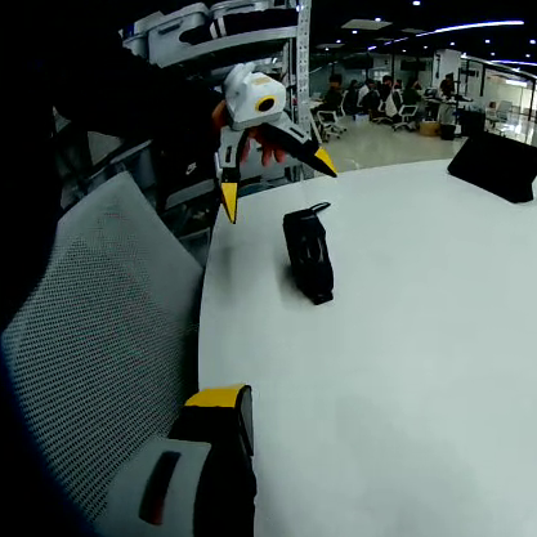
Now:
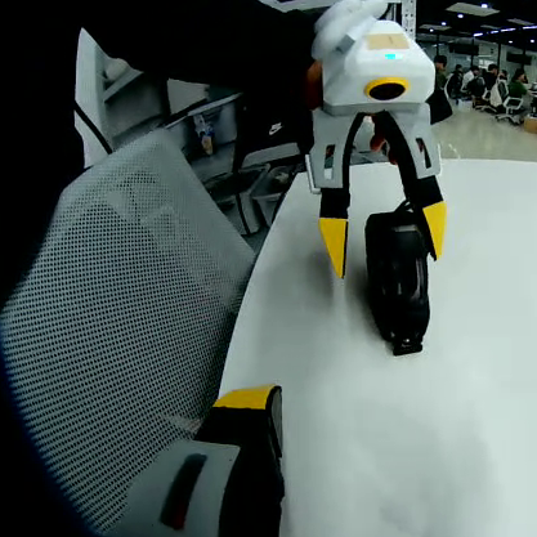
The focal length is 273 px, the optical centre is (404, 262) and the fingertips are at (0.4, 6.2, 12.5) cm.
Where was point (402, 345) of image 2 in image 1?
[318, 297]
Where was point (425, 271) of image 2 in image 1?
[324, 243]
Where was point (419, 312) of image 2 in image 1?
[324, 269]
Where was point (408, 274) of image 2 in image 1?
[313, 243]
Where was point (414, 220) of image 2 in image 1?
[314, 212]
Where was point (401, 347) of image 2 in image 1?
[318, 298]
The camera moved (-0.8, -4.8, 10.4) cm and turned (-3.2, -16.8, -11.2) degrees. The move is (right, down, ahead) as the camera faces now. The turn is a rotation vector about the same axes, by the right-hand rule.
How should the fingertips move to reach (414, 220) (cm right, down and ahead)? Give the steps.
Match in image 1: (314, 212)
Lens distortion: too large to triangulate
Depth ≈ 21.2 cm
Right of the camera = (x - centre x) × depth / focal length = (414 - 404) × 21.2 / 273 = 0.8 cm
Down from the camera = (y - centre y) × depth / focal length = (220 - 262) × 21.2 / 273 = -3.3 cm
Offset = (right, down, depth) - fingertips = (0.8, -3.3, 21.2) - (0.4, 6.2, 12.5) = (0.4, -9.5, 8.7) cm
Between the fingers? no
